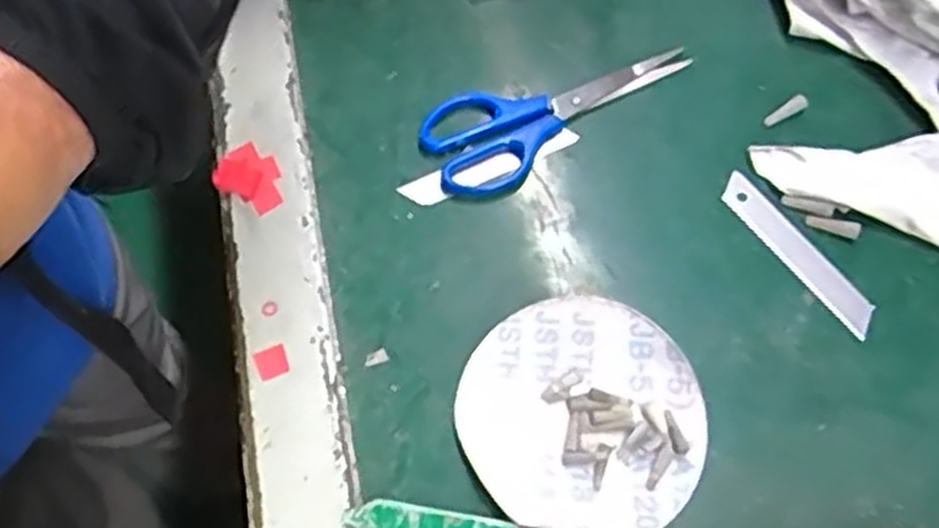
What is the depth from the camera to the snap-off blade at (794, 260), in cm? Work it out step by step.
Opposite edges: (727, 181), (868, 328)
Real size across the line of sight ≈ 10.7 cm
Size in the image = √((868 − 727)² + (328 − 181)²) = 204 px
Focal length ≈ 880 px
Distance from the camera = focal length × real size ÷ size in the image = 880 × 10.7 ÷ 204 = 46.2 cm
